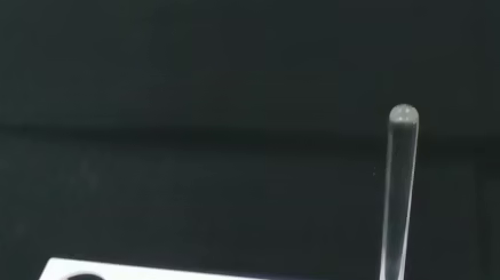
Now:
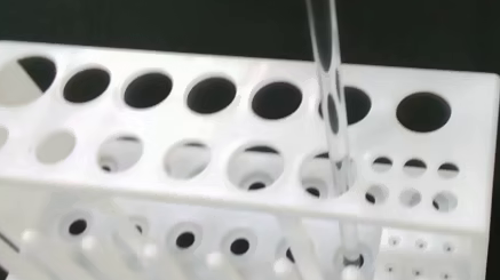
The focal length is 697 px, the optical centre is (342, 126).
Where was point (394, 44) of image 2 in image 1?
hidden
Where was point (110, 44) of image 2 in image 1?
[131, 231]
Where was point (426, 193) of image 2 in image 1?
out of view
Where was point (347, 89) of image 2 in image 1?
out of view
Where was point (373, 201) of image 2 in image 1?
out of view
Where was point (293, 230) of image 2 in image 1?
out of view
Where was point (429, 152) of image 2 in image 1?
out of view
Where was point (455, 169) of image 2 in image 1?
out of view
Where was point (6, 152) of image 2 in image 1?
out of view
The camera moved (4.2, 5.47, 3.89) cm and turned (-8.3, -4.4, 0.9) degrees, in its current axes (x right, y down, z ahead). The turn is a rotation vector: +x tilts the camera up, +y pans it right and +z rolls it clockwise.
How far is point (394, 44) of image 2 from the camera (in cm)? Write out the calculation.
Same point in image 1: hidden, so can't triangulate
Depth by eye ≈ 40.7 cm
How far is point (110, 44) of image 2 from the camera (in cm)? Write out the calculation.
Same point in image 1: (131, 231)
Lens distortion: small
Corrected for the turn = (131, 231) rotated by (8.3, 4.4, -0.9) degrees = (191, 131)
Shift in y = 131 - 44 = 87 px
Pixels from centre = 131 - 126 = 5 px
Depth = (focal length * move down - pixels from centre * move ahead) / shift = (697 * 5.47 - 5 * 3.89) / 87 = (3812.59 - 19.45) / 87 = 3793.14 / 87 = 43.6 cm
